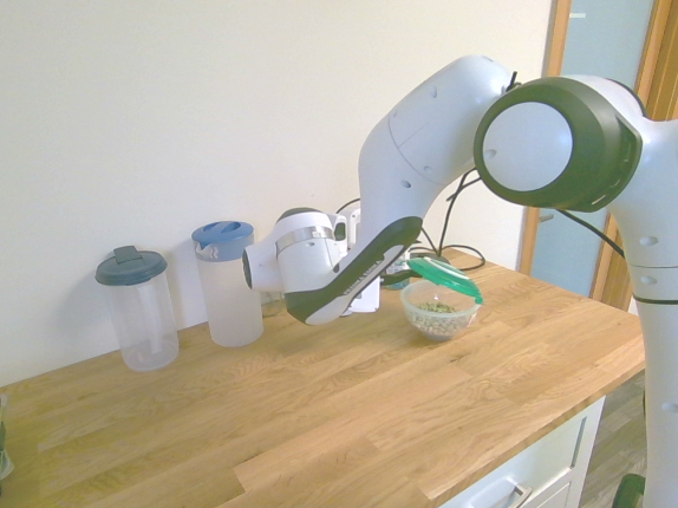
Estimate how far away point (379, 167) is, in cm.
52.2
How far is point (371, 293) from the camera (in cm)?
87.4
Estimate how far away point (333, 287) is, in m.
0.636
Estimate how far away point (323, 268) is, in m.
0.675
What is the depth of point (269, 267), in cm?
74.9
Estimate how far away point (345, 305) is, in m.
0.671
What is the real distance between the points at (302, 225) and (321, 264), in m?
0.068
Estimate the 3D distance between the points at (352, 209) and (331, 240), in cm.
15.1
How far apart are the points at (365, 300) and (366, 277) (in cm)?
26.8
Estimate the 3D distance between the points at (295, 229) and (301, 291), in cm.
9.4
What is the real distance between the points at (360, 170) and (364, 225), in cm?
6.5
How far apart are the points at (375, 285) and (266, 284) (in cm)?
22.3
